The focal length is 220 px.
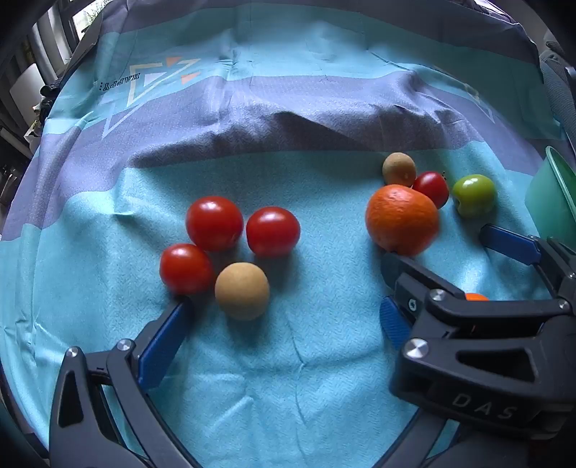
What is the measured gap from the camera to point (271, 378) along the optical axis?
0.093 m

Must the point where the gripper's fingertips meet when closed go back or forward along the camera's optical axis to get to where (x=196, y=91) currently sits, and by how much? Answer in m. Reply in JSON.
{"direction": "forward", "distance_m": 0.053}

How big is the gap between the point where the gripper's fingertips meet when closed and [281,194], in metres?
0.060

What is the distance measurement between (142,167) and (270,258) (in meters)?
0.105

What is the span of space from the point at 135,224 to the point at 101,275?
0.115 feet

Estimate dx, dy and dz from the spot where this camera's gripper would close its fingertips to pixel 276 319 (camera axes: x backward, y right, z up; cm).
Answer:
(2.5, -0.6, -0.8)

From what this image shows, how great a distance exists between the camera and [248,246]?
0.121m

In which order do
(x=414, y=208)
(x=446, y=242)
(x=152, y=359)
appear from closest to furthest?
(x=152, y=359) < (x=414, y=208) < (x=446, y=242)

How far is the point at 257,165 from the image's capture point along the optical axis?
130 mm

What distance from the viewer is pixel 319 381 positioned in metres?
0.092

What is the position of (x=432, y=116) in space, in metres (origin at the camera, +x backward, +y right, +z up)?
(-0.139, 0.124, 0.103)

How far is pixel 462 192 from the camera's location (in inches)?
4.78

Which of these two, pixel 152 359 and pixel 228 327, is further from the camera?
pixel 228 327

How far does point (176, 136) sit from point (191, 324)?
12.4 cm

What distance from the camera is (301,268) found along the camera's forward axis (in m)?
0.118

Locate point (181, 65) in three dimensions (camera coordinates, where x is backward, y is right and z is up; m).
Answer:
(-0.238, -0.168, 0.266)

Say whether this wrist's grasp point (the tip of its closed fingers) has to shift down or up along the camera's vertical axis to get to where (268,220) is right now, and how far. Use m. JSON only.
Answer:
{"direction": "up", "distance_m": 0.042}

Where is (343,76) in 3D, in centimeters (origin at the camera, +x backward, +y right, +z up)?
(-21.5, 6.7, 19.6)

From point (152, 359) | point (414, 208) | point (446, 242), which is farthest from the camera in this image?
point (446, 242)

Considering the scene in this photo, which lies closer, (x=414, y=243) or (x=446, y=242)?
(x=414, y=243)

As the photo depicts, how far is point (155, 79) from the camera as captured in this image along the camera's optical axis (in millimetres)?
225

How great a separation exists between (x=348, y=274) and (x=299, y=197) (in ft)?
0.181

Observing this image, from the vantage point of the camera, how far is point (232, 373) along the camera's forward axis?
3.63 inches

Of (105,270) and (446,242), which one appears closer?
(105,270)

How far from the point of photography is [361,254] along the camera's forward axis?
0.122 meters

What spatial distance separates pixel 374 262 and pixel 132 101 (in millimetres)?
339

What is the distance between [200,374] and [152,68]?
0.419m
